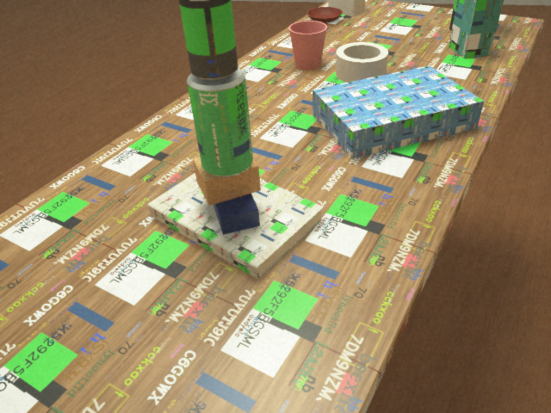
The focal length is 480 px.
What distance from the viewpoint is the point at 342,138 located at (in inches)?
30.78

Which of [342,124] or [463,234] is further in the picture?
[463,234]

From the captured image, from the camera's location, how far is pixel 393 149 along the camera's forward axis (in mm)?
788

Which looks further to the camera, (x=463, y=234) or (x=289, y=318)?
(x=463, y=234)

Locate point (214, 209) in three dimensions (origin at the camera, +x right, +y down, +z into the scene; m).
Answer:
(-0.083, 0.004, 0.653)

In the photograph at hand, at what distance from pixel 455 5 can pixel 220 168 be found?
871 millimetres

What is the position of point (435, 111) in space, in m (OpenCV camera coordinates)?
(0.258, -0.154, 0.773)

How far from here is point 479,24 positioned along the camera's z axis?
1005 mm

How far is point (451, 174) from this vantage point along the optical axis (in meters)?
0.728

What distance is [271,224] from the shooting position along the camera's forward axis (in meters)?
0.625

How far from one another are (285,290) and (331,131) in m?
0.349

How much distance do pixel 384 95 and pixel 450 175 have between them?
7.54 inches

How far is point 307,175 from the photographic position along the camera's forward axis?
2.434 feet

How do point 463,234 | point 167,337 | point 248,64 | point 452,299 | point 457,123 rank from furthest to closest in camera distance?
point 463,234 → point 452,299 → point 248,64 → point 457,123 → point 167,337

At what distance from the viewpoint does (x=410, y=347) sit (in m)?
1.466

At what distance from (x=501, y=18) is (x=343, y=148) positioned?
2.486 feet

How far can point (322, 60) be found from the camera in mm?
1079
